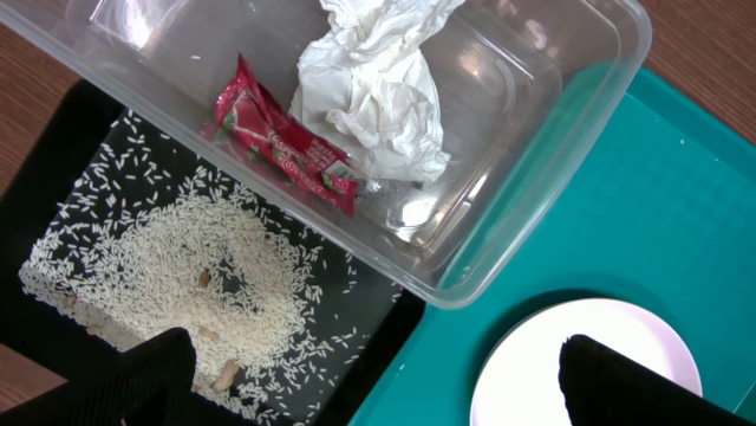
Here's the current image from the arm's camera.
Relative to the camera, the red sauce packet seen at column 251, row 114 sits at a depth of 25 cm.
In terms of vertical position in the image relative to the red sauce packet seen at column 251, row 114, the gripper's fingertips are further down.
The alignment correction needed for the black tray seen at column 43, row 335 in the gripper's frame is 25 cm left and 14 cm down.
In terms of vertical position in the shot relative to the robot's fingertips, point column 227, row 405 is further down.
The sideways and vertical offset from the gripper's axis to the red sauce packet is 8 cm left and 2 cm up.
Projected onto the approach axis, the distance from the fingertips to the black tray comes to 14 cm.
